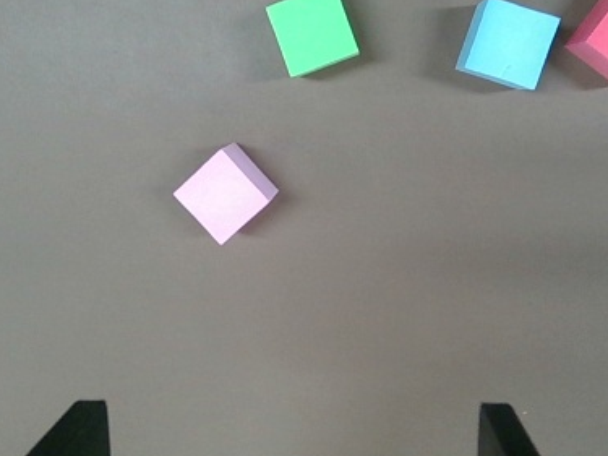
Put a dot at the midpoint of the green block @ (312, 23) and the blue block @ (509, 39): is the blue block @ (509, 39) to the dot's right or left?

right

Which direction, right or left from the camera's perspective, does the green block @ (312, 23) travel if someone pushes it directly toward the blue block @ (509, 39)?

right

